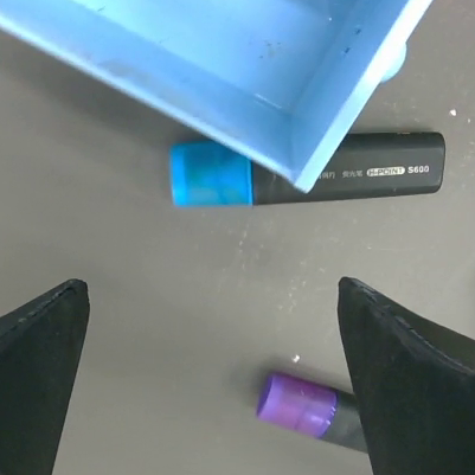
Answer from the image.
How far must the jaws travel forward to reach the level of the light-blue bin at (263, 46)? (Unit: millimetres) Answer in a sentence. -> Depth-wise, along the approach, the light-blue bin at (263, 46) lies in front of the fingers by 85 millimetres.
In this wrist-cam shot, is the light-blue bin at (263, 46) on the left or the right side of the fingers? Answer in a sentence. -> The side of the gripper that the light-blue bin at (263, 46) is on is the right.
